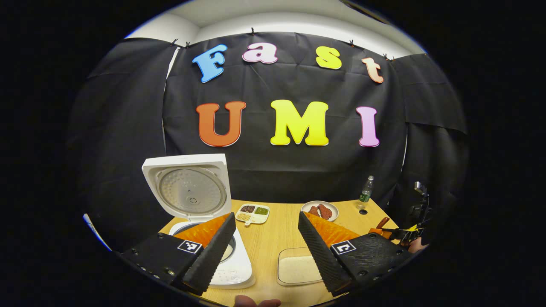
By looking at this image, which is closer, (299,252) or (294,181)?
(299,252)

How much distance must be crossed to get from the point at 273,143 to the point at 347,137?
1.422 feet

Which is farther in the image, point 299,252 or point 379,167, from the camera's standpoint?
point 379,167

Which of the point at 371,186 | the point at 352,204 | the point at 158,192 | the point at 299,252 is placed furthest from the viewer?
the point at 352,204

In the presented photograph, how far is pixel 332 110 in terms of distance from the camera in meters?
0.692

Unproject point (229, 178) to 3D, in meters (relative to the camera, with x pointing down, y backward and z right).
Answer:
(0.157, -0.782, -0.253)

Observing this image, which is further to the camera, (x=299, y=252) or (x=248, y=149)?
(x=248, y=149)

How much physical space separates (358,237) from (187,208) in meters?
0.408

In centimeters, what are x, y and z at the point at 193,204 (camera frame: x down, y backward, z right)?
(15.5, -31.4, -22.1)

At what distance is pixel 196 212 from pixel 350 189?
0.856 m

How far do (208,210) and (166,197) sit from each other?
0.439 ft

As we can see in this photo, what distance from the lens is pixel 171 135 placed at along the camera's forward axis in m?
0.675

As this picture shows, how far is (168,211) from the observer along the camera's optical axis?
281mm

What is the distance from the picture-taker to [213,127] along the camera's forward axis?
72.6 centimetres

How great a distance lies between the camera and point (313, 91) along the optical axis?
67.8 cm

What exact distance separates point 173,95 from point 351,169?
123.3 cm

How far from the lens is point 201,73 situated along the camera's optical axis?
63.0cm

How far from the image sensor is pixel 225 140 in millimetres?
744

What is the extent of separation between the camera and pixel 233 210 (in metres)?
0.612

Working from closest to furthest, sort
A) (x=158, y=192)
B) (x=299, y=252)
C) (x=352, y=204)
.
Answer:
(x=158, y=192)
(x=299, y=252)
(x=352, y=204)

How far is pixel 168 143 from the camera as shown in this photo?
0.682 metres

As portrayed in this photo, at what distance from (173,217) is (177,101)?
0.872 metres

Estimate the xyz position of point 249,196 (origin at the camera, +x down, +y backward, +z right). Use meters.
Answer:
(0.285, -0.805, -0.137)
